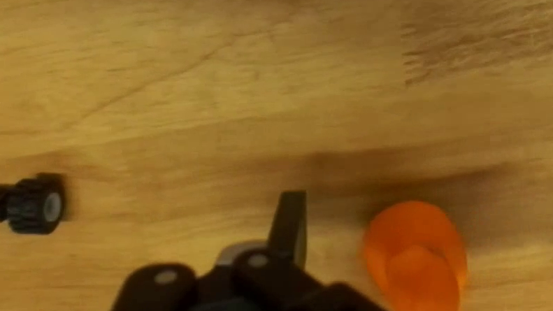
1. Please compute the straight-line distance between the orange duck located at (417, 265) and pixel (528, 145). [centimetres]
6.9
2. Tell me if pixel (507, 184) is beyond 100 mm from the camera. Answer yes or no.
Yes.
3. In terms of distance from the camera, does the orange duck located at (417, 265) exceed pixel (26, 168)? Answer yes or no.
No.
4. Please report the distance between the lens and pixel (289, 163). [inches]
7.8
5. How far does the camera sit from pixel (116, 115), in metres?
0.202
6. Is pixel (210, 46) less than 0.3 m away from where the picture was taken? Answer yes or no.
Yes.
